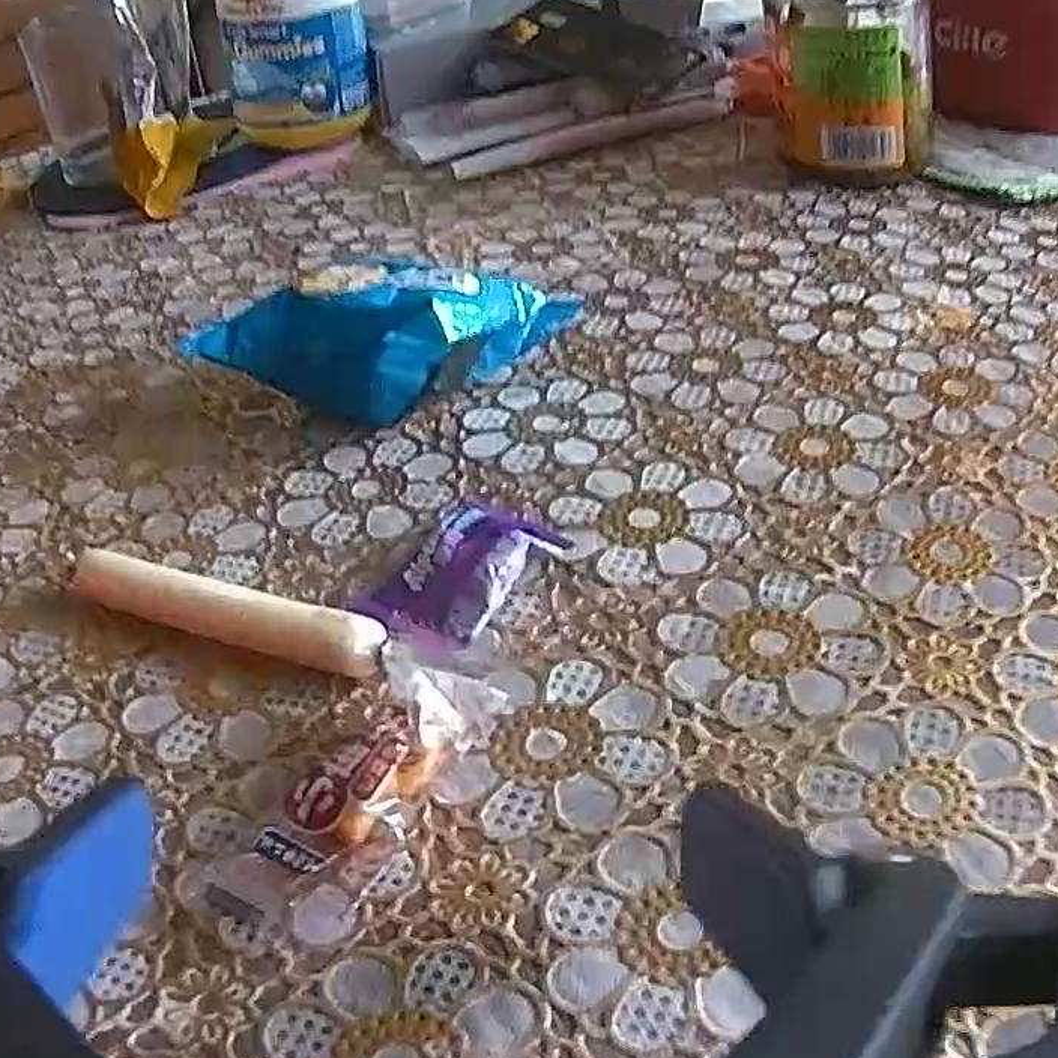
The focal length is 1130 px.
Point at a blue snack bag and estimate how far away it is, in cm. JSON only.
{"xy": [386, 335], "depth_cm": 26.1}
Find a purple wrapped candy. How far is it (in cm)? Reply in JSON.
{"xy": [463, 574], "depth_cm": 22.1}
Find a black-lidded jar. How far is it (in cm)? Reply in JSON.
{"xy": [846, 63], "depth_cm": 33.6}
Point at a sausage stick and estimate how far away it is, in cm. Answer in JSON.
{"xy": [224, 609], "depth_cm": 22.4}
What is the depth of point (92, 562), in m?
0.24
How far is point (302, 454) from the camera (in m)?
0.28
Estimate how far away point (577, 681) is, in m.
0.21
